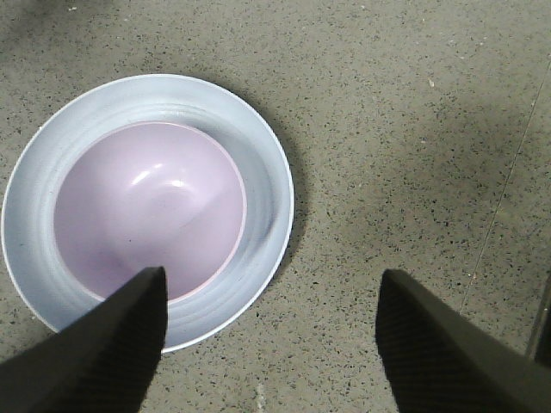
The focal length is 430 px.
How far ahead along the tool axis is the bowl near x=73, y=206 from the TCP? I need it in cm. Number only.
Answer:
18.8
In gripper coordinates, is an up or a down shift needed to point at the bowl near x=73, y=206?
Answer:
down
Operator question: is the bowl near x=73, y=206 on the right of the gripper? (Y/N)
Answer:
N
